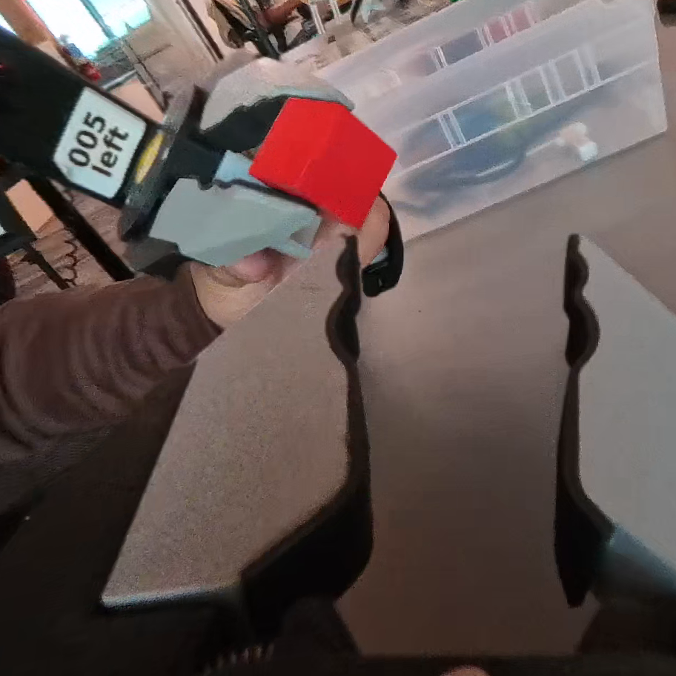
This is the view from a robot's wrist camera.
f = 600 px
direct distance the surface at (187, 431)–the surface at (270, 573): 0.026 metres
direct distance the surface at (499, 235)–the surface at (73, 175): 0.233 metres
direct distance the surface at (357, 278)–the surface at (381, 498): 0.156 metres
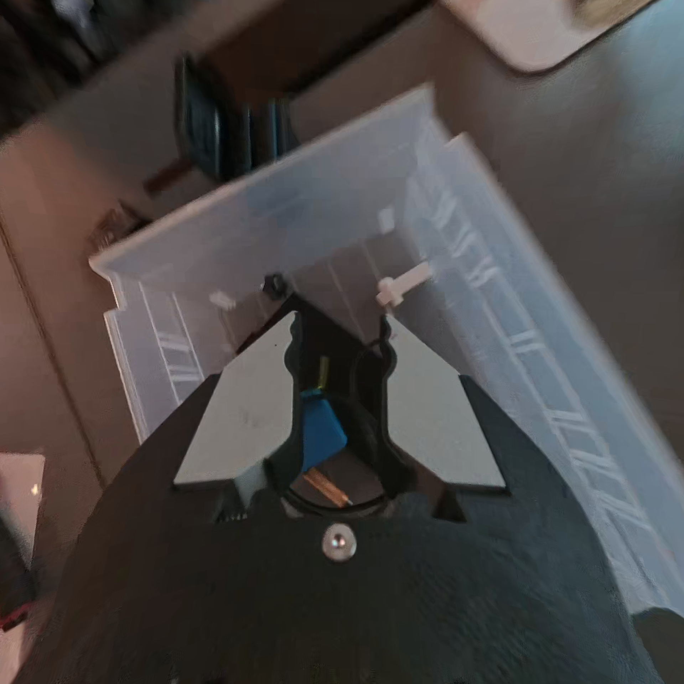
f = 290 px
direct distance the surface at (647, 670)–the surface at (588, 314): 0.240 metres
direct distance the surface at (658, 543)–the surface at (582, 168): 0.262 metres
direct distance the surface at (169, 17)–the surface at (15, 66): 0.804 metres
